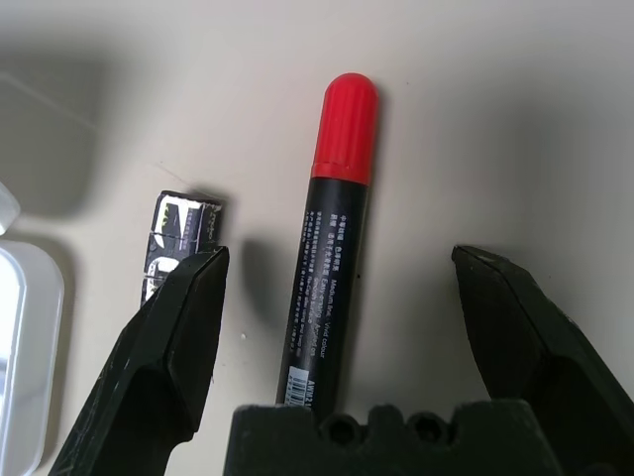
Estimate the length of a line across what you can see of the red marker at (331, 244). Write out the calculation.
Physical span: about 1.8 cm
Edge pixels: (300, 240), (359, 249)
Span in pixels = sqrt((359 - 300)^2 + (249 - 240)^2) = 60 px
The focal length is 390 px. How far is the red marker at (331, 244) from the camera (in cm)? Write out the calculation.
Depth = focal length * physical span / span in pixels = 390 * 1.8 / 60 = 11.7 cm
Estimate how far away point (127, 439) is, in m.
0.07
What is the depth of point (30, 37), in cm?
13.9
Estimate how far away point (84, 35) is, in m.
0.14
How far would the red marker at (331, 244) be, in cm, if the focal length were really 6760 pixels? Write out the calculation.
Depth = focal length * physical span / span in pixels = 6760 * 1.8 / 60 = 202.8 cm
